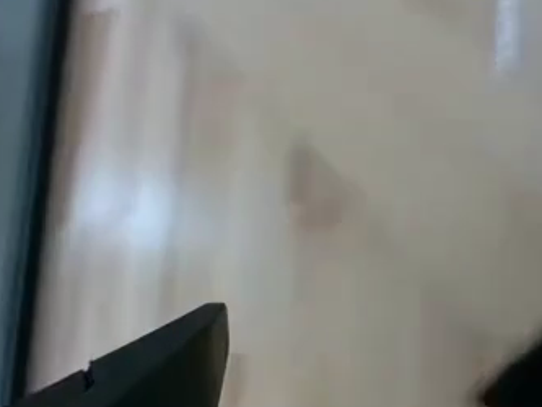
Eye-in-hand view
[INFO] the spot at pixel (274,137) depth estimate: 33.7cm
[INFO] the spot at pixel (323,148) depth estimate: 31.5cm
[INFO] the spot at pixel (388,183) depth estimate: 28.8cm
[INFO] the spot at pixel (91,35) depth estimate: 45.4cm
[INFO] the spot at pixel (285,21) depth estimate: 34.3cm
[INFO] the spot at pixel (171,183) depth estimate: 38.4cm
